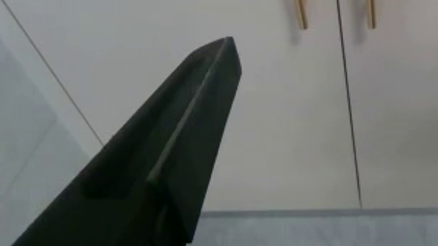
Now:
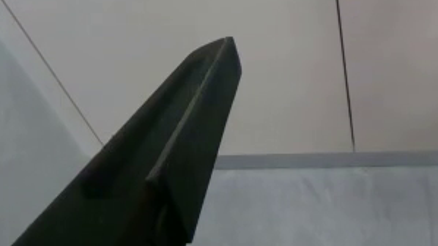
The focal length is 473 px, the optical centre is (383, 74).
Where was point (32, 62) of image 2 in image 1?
[91, 144]
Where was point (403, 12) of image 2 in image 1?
[403, 108]
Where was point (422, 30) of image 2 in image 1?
[419, 120]
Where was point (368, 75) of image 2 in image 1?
[373, 152]
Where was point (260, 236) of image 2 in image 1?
out of view
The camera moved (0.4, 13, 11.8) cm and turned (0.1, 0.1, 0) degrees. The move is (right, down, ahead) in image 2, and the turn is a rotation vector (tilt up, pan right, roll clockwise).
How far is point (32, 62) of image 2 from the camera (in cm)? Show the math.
In image 1: (91, 144)
Lens distortion: too large to triangulate
Estimated depth ≈ 62.3 cm
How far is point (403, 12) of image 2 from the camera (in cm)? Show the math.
In image 1: (403, 108)
Lens distortion: small
Corrected for the turn = (403, 108) rotated by (-0.1, -0.1, 0) degrees = (402, 109)
Parallax in y = 109 - 12 = 97 px
Pixels from centre = 109 - 74 = 35 px
Depth = (focal length * move down - pixels from centre * move ahead) / parallax = (473 * 13 - 35 * 11.8) / 97 = (6149 - 413) / 97 = 5736 / 97 = 59.1 cm
